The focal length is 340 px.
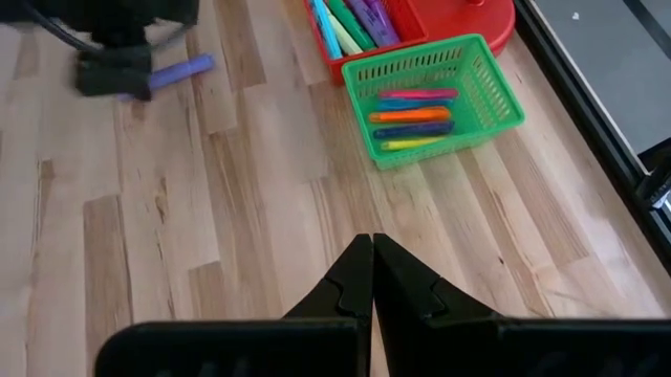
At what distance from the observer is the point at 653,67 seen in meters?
1.43

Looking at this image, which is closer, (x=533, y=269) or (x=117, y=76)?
(x=117, y=76)

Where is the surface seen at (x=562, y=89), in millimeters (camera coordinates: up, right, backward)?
(113, 253, -386)

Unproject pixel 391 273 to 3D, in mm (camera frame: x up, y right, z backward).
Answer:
(-20, 11, -77)

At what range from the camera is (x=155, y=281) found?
0.33 m

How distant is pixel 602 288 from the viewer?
0.32 metres

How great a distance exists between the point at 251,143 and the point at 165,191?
10.4 cm

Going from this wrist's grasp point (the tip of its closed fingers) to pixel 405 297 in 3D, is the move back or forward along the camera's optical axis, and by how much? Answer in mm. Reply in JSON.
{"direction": "back", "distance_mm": 42}

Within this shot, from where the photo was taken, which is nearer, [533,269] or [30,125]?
[533,269]

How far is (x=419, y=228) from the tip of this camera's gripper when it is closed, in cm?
24.2

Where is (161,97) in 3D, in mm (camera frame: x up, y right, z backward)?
(107, -215, -400)

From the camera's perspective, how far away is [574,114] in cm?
37.7

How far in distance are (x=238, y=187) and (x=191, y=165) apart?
0.06 meters

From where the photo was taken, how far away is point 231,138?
1.247 feet

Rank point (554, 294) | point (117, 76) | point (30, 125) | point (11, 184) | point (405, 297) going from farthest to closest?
1. point (30, 125)
2. point (11, 184)
3. point (554, 294)
4. point (117, 76)
5. point (405, 297)

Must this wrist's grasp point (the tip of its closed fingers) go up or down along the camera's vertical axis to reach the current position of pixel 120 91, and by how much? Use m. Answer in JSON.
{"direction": "up", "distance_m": 0.097}

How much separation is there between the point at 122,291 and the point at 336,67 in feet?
1.01

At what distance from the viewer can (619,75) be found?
141.3cm

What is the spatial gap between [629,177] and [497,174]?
4.90 inches

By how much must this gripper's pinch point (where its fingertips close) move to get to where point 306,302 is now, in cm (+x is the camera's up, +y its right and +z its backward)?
(-0.3, -1.7, 4.5)

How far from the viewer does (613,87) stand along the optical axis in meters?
1.40

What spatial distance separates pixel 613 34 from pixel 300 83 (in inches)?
69.14

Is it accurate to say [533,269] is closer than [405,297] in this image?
No

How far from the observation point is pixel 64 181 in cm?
36.5

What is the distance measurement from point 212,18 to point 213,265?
1.057 ft

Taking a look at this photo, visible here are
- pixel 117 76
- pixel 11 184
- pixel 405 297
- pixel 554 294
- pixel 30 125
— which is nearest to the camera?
pixel 405 297

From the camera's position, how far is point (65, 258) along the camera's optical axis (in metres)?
0.34
